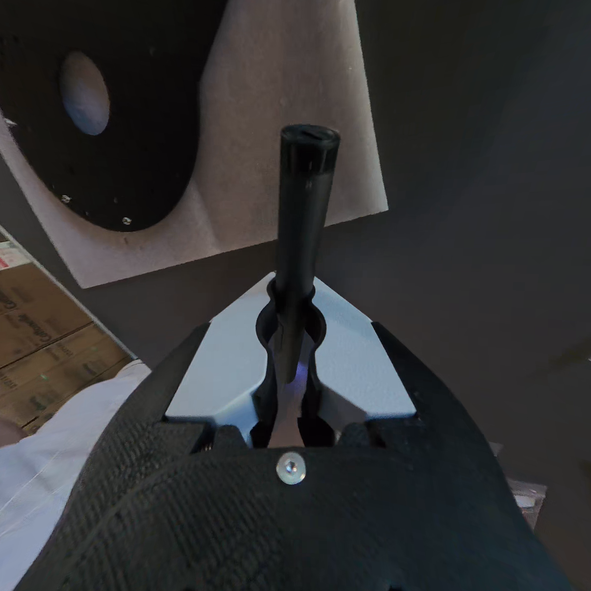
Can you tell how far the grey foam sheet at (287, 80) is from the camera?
0.117 metres.
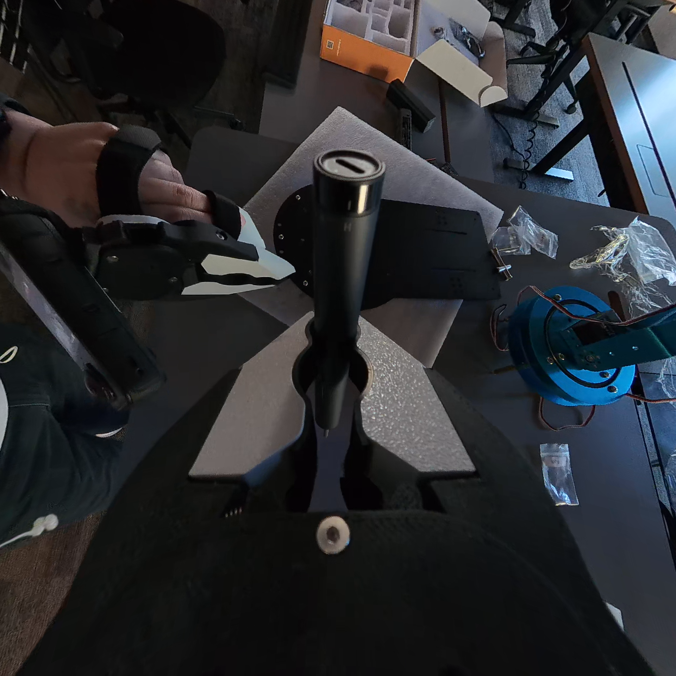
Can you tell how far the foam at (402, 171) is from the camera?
0.389 metres.
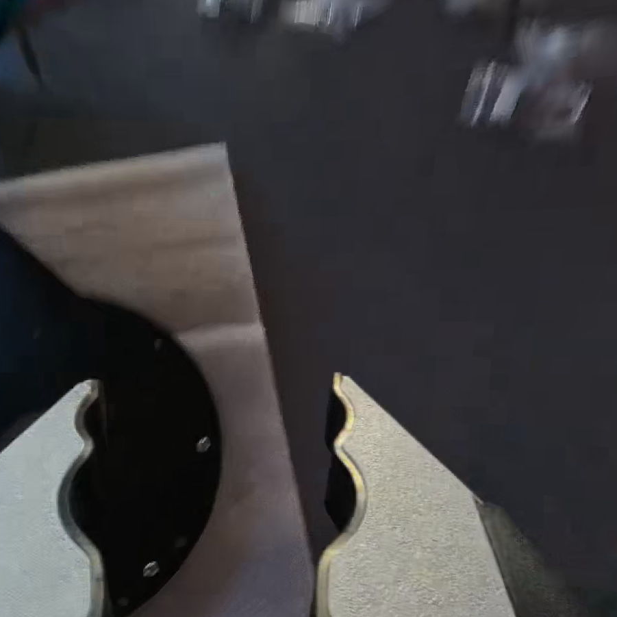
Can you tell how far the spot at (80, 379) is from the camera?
0.234 metres.
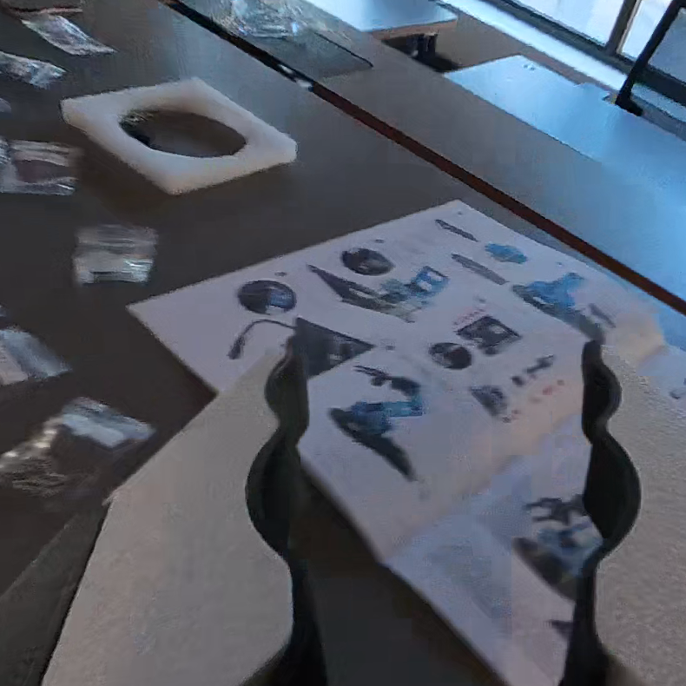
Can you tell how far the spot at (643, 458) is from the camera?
0.092 metres.
